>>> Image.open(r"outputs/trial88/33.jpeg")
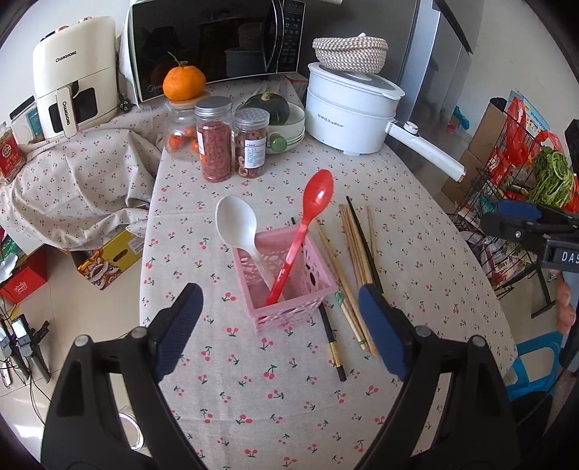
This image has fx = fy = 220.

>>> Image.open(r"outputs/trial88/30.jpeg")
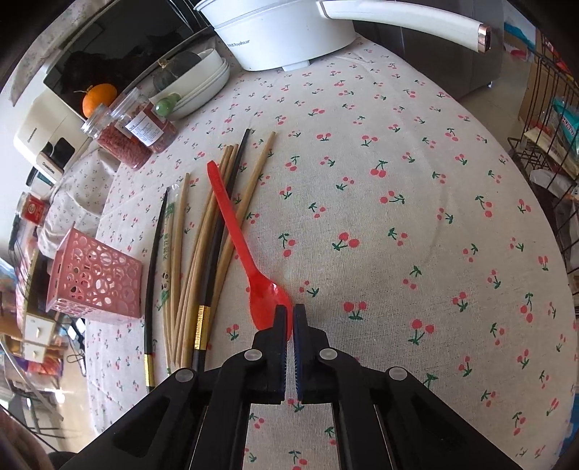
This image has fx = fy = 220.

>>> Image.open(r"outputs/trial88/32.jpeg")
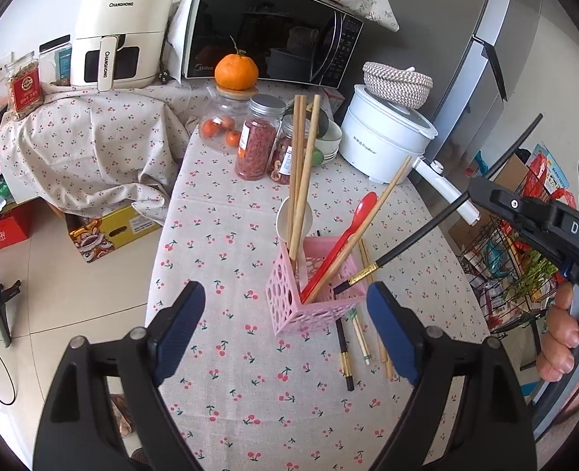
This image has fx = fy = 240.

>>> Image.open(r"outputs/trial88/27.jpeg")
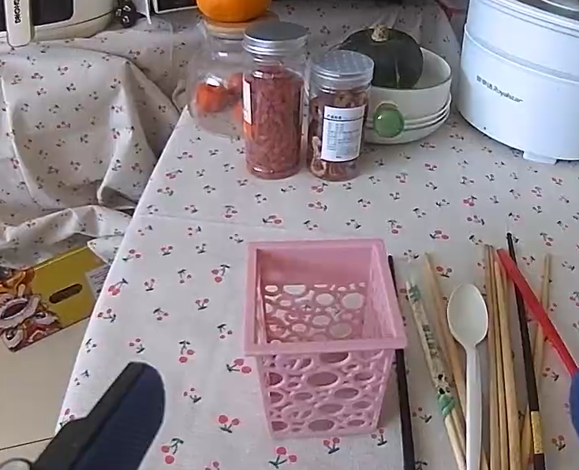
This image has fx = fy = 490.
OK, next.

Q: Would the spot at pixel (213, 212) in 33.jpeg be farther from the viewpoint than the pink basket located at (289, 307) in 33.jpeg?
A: Yes
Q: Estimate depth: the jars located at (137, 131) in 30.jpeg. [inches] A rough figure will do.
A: Approximately 9 inches
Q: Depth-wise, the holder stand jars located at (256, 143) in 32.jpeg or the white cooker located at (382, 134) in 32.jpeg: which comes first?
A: The holder stand jars
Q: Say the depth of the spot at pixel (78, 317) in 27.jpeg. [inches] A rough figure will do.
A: Approximately 29 inches
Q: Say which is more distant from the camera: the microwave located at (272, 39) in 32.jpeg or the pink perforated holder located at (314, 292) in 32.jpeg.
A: The microwave
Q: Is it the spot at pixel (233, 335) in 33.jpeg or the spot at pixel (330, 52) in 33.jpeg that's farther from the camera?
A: The spot at pixel (330, 52) in 33.jpeg
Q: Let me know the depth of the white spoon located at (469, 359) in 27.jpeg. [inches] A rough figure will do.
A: Approximately 12 inches
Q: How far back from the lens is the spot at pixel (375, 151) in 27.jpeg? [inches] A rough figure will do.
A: Approximately 21 inches
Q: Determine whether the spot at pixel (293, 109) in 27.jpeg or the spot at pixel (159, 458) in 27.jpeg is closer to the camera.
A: The spot at pixel (159, 458) in 27.jpeg
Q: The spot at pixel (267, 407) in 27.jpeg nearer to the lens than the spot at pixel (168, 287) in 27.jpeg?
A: Yes
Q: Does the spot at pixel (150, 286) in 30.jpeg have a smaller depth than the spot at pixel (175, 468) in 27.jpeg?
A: Yes
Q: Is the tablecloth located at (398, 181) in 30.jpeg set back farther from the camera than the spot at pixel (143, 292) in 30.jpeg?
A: No
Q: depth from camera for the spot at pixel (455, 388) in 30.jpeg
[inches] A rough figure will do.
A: Approximately 3 inches
